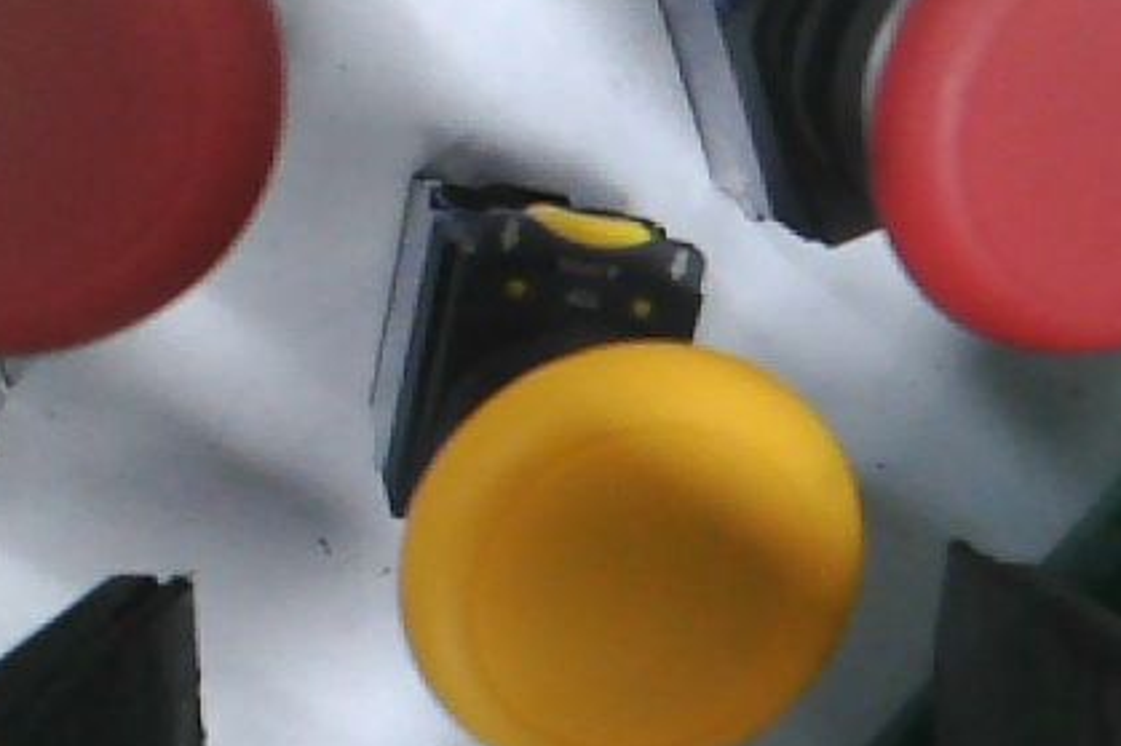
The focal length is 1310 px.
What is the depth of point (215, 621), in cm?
18.1
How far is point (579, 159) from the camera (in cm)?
17.0
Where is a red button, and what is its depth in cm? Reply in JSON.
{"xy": [1114, 78], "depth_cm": 9.9}
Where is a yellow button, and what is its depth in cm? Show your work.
Position in the image: (632, 546)
Endpoints: (466, 725), (797, 394)
Apparent span = √((797 − 466)² + (725 − 394)²) = 468 px
True span ≈ 3.8 cm
Depth = focal length × true span ÷ apparent span = 1310 × 3.8 ÷ 468 = 10.6 cm
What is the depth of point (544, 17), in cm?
16.3
